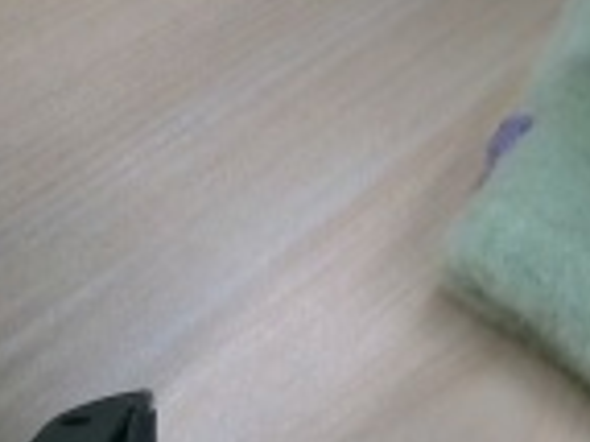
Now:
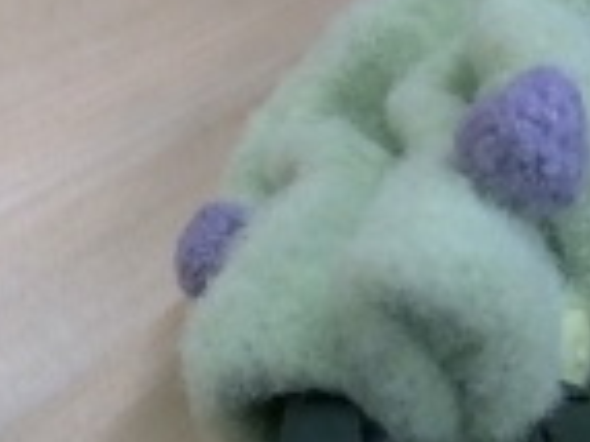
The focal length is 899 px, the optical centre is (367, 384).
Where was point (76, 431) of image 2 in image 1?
[361, 240]
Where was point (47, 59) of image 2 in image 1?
out of view
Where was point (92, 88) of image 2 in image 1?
out of view
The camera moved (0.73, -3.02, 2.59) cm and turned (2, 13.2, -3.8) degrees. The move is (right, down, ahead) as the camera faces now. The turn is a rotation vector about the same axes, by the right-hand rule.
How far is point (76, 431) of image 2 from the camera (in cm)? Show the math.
Match in image 1: (361, 240)
Lens distortion: small
Corrected for the turn = (361, 240) rotated by (-2, -13.2, 3.8) degrees = (159, 262)
Shift in y = 262 - 431 = -169 px
Pixels from centre = 262 - 384 = -122 px
Depth = (focal length × move down - pixels from centre × move ahead) / shift = (899 × (-3.02) - (-122) × 2.59) / (-169) = (-2714.98 - (-315.98)) / (-169) = -2399 / (-169) = 14.2 cm
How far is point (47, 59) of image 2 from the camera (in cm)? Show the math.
Match in image 1: out of view, so can't triangulate
Depth by eye ≈ 17.2 cm
